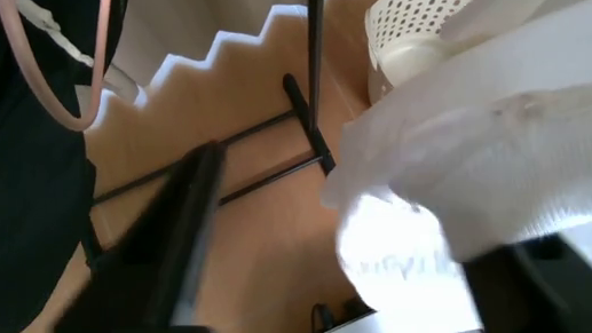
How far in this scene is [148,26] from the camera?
1017 millimetres

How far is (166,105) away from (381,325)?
3.009 ft

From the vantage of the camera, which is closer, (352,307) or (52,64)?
(52,64)

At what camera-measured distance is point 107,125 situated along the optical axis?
1221mm

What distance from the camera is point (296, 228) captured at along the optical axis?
43.55 inches

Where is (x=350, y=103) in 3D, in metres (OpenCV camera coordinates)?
(0.174, -0.201, 1.181)

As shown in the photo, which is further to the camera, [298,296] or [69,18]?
[298,296]

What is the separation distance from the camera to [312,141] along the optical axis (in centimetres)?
114.8

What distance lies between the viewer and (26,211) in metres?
0.389

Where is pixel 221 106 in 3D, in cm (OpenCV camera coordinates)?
(-24.1, -19.5, 120.8)

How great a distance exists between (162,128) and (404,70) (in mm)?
791

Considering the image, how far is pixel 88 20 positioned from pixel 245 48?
2.890 ft

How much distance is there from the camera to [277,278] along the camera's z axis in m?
1.076

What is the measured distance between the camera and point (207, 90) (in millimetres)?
1224

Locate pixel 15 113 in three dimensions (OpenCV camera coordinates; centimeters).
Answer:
(-25.6, -4.8, 33.8)

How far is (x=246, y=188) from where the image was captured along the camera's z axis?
114.1 centimetres

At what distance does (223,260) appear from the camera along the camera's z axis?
109.9 cm

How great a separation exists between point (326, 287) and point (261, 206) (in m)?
0.303

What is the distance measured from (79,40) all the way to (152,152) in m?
0.822

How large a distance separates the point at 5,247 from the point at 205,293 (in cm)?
75.7
